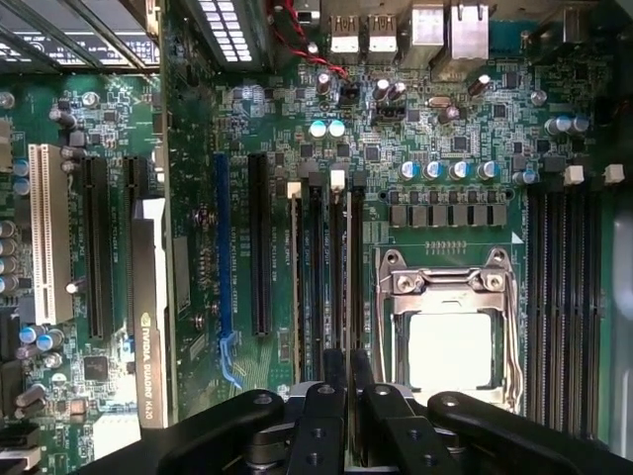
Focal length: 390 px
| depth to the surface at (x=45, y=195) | 7 inches. |
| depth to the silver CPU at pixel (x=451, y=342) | 8 inches. |
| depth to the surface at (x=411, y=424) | 3 inches. |
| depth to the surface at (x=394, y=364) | 8 inches. |
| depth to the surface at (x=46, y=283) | 7 inches. |
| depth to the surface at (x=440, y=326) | 8 inches. |
